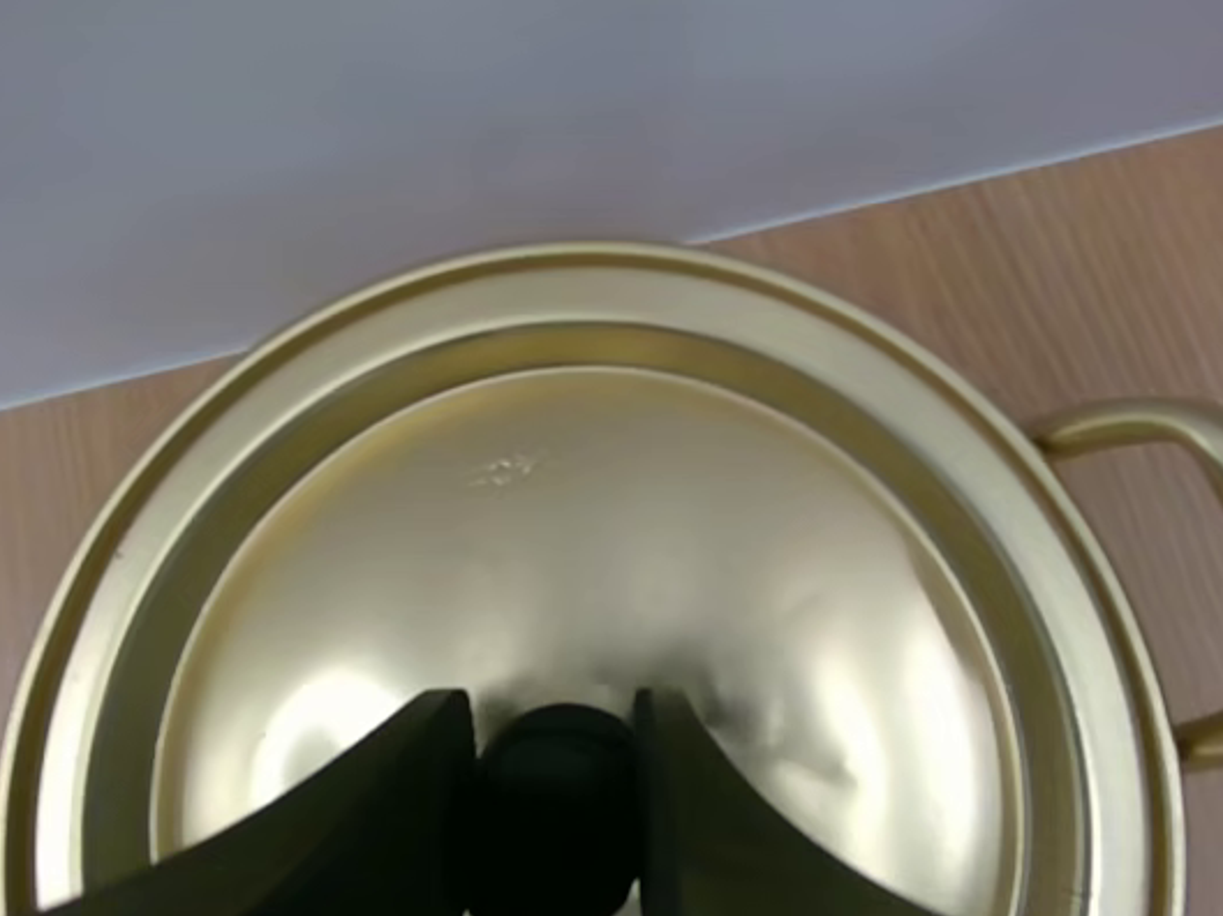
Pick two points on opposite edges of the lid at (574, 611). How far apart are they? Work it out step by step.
Real size ≈ 16.0 cm
Opposite edges: (81, 552), (1148, 681)
Apparent size = √((1148 - 81)² + (681 - 552)²) = 1075 px
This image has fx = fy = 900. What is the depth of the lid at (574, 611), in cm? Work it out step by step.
Distance = focal length × real size / apparent size = 900 × 16.0 / 1075 = 13.4 cm
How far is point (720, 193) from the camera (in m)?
0.201
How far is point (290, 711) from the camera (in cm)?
14.2
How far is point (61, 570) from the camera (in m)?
0.216
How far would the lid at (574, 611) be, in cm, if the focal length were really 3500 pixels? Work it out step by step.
Distance = focal length × real size / apparent size = 3500 × 16.0 / 1075 = 52.1 cm
